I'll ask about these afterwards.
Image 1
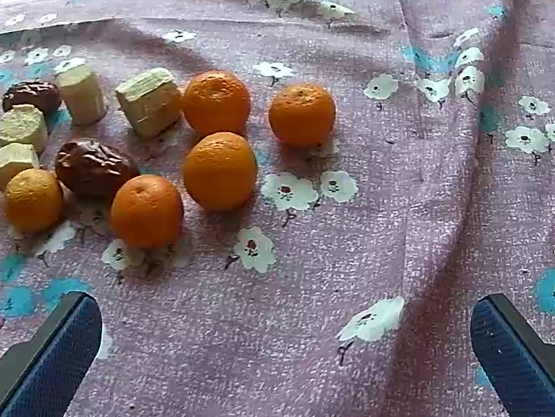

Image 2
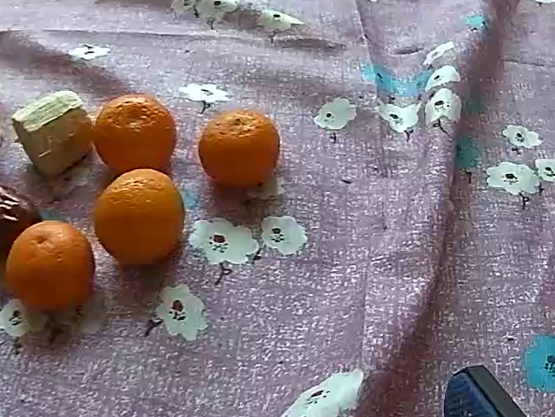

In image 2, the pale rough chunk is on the left.
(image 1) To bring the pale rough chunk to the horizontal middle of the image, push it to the right.
